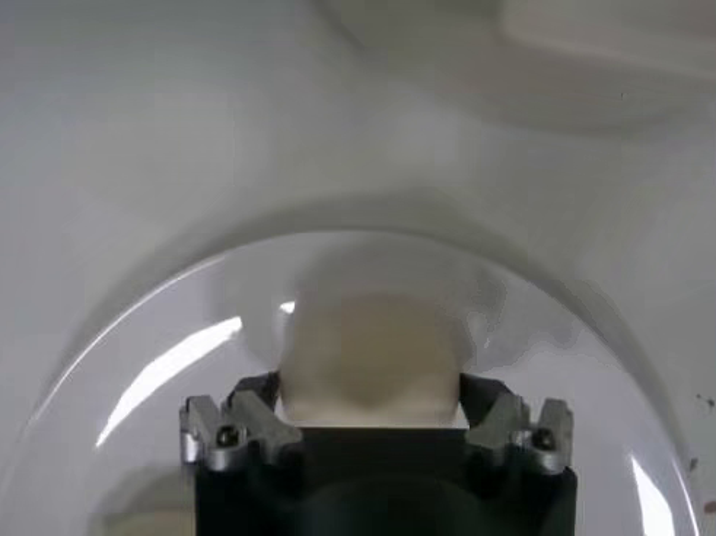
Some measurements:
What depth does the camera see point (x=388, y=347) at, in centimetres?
21.2

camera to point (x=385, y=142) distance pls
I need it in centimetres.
24.9

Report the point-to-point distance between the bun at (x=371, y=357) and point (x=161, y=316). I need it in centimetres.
9.9

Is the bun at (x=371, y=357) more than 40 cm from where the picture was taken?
no

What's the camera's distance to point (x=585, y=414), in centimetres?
22.5

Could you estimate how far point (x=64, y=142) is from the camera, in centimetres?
24.6

